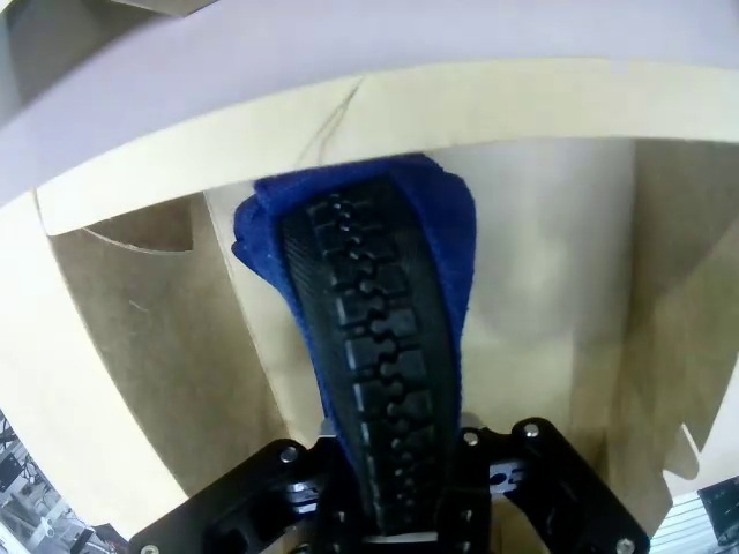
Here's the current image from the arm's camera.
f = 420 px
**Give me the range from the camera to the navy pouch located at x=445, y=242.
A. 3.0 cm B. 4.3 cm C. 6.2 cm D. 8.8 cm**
D

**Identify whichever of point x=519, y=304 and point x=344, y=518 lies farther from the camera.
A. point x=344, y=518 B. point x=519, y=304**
B

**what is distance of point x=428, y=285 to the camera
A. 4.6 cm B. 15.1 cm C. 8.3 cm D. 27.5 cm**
C

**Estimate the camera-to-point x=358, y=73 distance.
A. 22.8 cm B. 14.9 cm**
B

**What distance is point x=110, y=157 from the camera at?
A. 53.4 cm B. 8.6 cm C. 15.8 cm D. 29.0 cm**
B

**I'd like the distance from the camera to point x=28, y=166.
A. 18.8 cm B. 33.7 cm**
A

